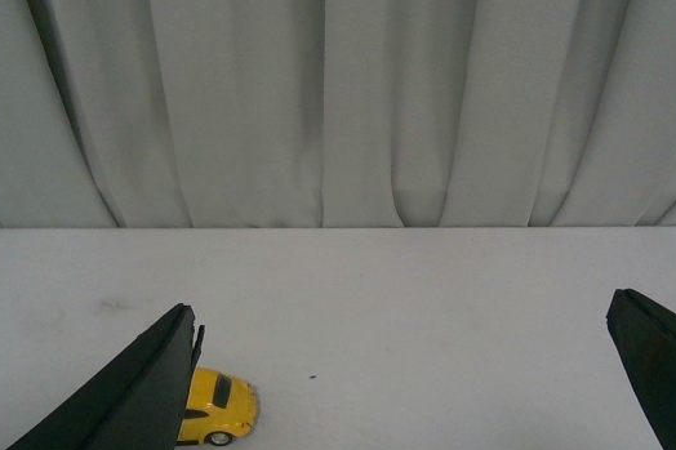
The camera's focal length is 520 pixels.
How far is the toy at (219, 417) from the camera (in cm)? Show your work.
Real size ~ 4.6 cm
Opposite edges: (213, 444), (229, 375)
Size in pixels = sqrt((229 - 213)**2 + (444 - 375)**2) = 71 px
Distance from the camera = focal length * real size / size in pixels = 520 * 4.6 / 71 = 33.7 cm
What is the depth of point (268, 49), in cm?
43.9
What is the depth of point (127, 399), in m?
0.074
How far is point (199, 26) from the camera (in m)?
0.420
